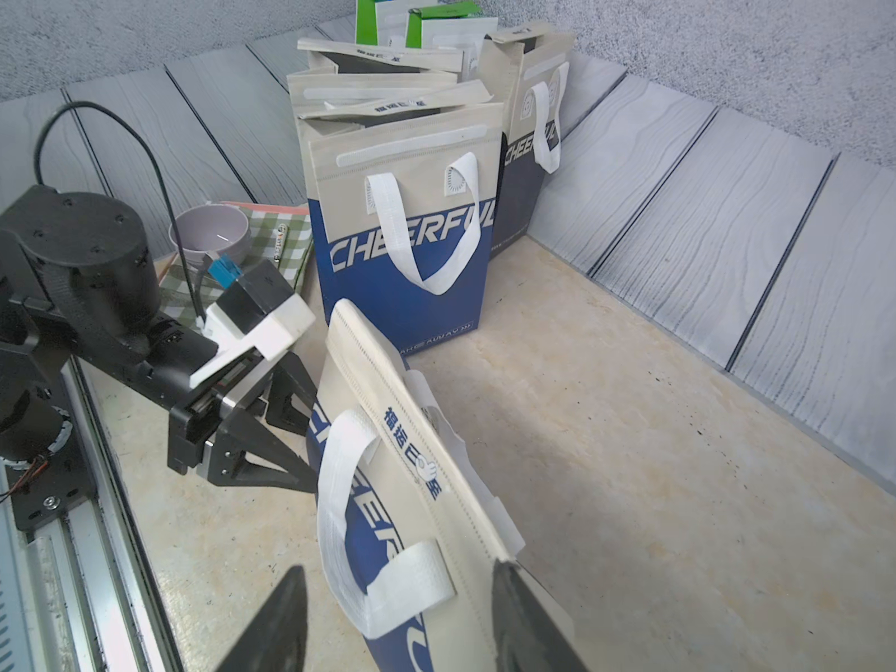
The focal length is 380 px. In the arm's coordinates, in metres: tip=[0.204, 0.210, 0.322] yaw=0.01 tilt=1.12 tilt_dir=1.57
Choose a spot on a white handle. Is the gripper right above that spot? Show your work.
White handle: pixel (382, 183)
Where the gripper would land: (397, 641)
Offset right in the picture ~ -0.021 m
Offset up in the picture ~ 0.307 m
Picture right, in the arm's axes = (cos(yaw), sin(yaw)) = (cos(0.01), sin(0.01)) = (1.000, 0.010)
Picture up, in the arm's axes = (-sin(yaw), cos(yaw)) = (-0.010, 1.000)
Move = offset right * picture right + offset up * picture up = -0.021 * (1.000, 0.010) + 0.307 * (-0.010, 1.000) = (-0.024, 0.307) m
New position = tip + move = (0.204, 0.210) + (-0.024, 0.307) = (0.180, 0.517) m
Distance to move = sqrt((-0.024)**2 + 0.307**2) = 0.308 m
Lined up (within 0.02 m)? 0.308 >= 0.02, so no
